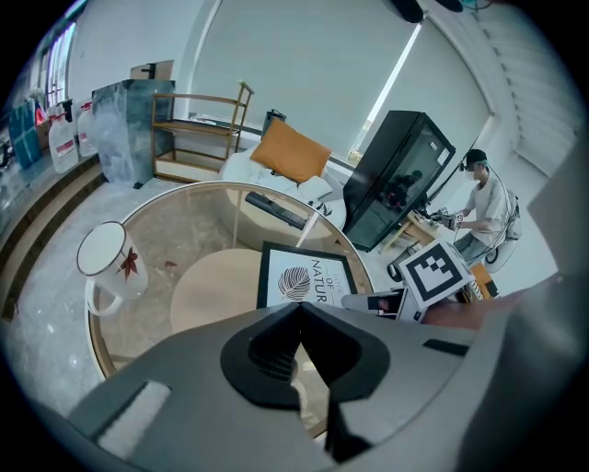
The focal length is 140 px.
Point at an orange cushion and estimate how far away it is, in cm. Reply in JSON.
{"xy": [289, 153], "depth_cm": 94.6}
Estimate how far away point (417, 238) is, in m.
1.07
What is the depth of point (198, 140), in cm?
96.7
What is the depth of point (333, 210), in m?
0.94
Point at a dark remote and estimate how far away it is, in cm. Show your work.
Position in the image: (259, 200)
Edge pixels: (247, 194), (304, 225)
Apparent span = √((304 - 247)² + (225 - 194)²) = 65 px
Actual span ≈ 17.3 cm
Depth = focal length × actual span / apparent span = 140 × 17.3 / 65 = 37.3 cm
